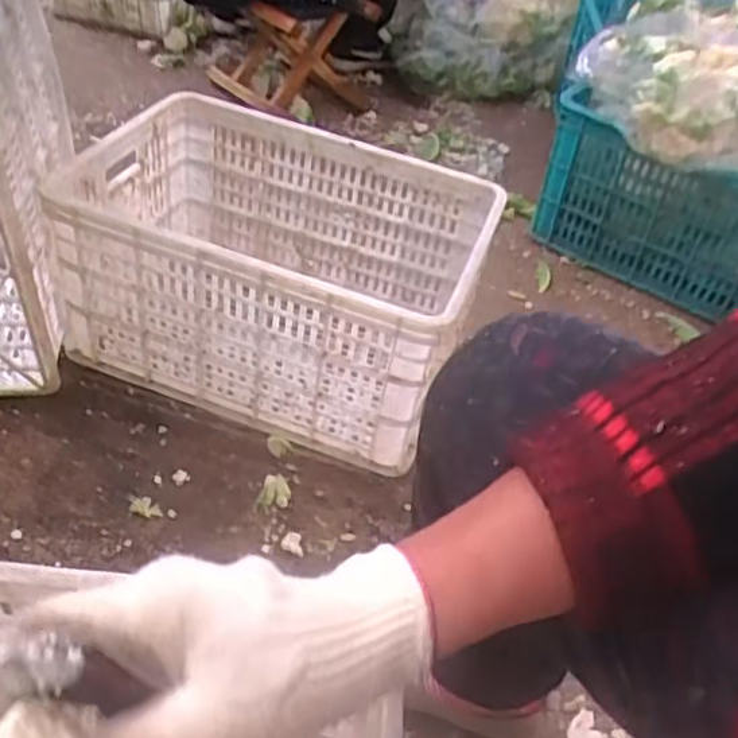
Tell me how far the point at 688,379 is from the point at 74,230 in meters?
0.77

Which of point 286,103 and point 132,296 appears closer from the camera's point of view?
point 132,296

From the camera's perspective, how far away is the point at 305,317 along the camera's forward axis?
0.86 meters

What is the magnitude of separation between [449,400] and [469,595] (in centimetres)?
12.9

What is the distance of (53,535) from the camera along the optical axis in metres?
0.90

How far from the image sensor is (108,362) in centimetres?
104.7

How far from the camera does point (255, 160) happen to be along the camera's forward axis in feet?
3.83

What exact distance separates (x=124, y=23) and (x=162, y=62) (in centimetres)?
27.6

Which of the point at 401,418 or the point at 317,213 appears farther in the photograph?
the point at 317,213

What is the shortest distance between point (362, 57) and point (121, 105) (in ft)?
2.22

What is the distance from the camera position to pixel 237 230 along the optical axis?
1.26m

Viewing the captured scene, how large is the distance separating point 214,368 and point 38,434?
0.24 m

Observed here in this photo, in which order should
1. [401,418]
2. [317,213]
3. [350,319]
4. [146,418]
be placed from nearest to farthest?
[350,319] → [401,418] → [146,418] → [317,213]

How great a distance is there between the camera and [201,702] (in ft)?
0.90

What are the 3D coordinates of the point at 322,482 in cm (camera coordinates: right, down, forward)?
(-5.9, 14.4, 96.4)

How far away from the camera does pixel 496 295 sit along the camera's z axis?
1.25 m

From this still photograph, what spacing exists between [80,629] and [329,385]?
0.66 meters

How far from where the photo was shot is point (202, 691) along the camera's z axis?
0.899ft

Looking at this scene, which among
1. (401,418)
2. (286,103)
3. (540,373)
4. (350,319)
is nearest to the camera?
(540,373)

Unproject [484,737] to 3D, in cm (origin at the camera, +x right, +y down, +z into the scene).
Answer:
(11.5, 36.9, 76.5)

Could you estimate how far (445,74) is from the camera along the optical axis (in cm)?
194.7

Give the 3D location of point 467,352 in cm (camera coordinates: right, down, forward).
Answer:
(5.5, -0.9, 42.4)

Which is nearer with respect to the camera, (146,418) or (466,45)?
(146,418)
